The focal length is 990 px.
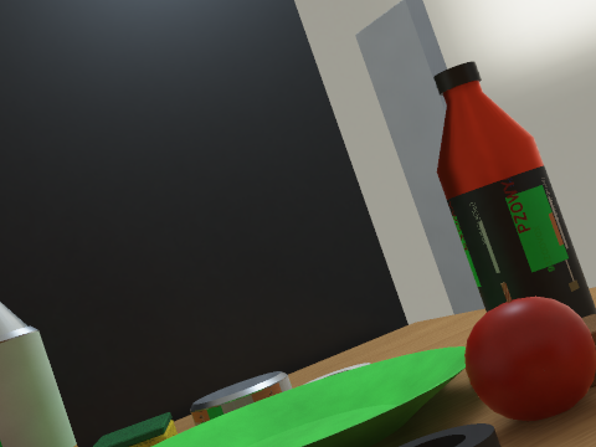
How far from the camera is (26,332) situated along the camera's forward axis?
2.120 ft

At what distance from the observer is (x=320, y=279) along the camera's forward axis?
1.23 meters

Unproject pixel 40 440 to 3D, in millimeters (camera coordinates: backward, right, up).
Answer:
(-632, -163, -137)

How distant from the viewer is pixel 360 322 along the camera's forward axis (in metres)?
1.24

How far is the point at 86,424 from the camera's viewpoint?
1068 millimetres

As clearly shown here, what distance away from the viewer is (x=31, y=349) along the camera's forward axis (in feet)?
2.11

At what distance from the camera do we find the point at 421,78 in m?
2.83

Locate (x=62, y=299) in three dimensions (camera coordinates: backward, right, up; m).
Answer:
(-1.083, -0.255, -0.083)

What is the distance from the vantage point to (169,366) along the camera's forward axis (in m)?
1.12

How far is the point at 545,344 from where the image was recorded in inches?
18.40

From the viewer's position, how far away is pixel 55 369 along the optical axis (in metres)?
1.06
